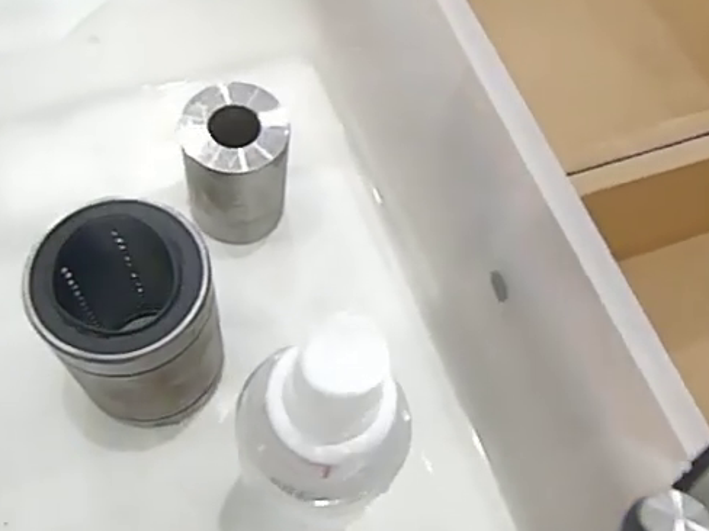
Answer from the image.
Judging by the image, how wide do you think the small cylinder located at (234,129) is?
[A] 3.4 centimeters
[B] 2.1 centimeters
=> [A]
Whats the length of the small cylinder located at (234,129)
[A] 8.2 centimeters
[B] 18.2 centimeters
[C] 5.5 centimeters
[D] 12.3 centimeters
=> [C]
